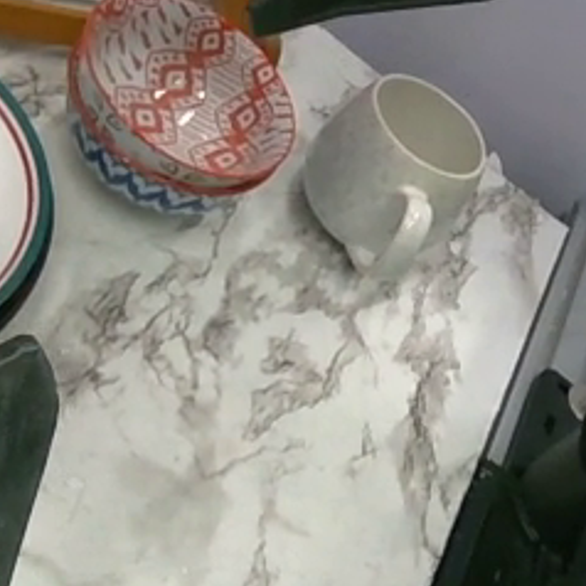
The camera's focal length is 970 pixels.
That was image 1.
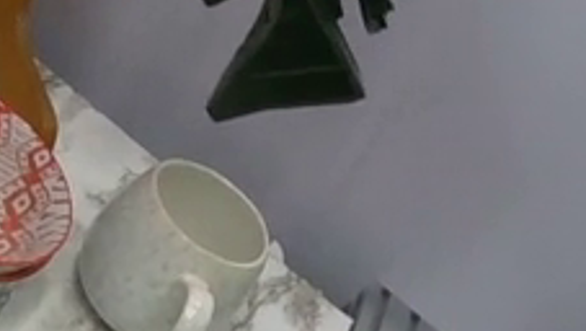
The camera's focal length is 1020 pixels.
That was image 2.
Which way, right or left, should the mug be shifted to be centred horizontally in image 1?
Left.
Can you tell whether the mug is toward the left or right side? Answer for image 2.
Left.
